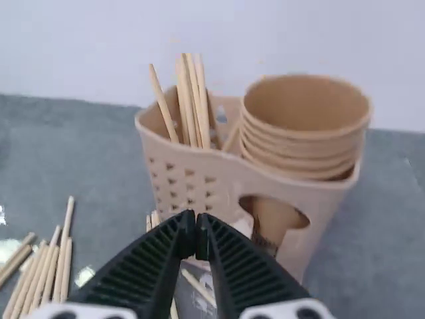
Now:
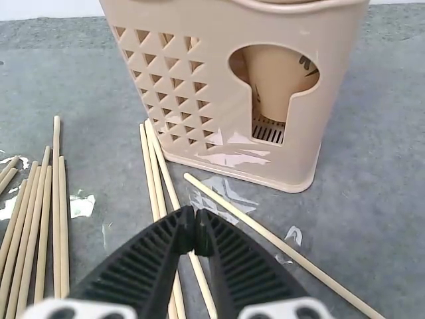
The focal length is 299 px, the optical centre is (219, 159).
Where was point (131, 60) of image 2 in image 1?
[155, 179]
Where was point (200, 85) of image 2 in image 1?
[211, 207]
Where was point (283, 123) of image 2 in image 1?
[277, 246]
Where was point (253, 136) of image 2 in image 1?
hidden
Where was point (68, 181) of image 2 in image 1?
[73, 264]
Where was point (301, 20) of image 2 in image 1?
[298, 189]
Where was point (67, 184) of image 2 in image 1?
[71, 266]
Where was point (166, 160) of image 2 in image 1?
hidden
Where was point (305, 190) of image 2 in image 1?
hidden
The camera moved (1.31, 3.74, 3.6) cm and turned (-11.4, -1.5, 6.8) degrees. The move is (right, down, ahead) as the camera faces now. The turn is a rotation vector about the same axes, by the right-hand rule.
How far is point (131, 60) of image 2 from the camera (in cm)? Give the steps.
Match in image 1: (155, 179)
Lens distortion: small
Corrected for the turn = (155, 179) rotated by (11.4, 1.5, -6.8) degrees = (162, 126)
Shift in y = 126 − 60 = 66 px
Pixels from centre = 126 − 159 = -33 px
Depth = (focal length × move down − pixels from centre × move ahead) / shift = (299 × 3.74 − (-33) × 3.6) / 66 = (1118.26 − (-118.8)) / 66 = 1237.06 / 66 = 18.7 cm
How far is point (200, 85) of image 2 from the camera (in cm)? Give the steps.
Match in image 1: (211, 207)
Lens distortion: small
Corrected for the turn = (211, 207) rotated by (11.4, 1.5, -6.8) degrees = (221, 147)
Shift in y = 147 − 85 = 62 px
Pixels from centre = 147 − 159 = -12 px
Depth = (focal length × move down − pixels from centre × move ahead) / shift = (299 × 3.74 − (-12) × 3.6) / 62 = (1118.26 − (-43.2)) / 62 = 1161.46 / 62 = 18.7 cm
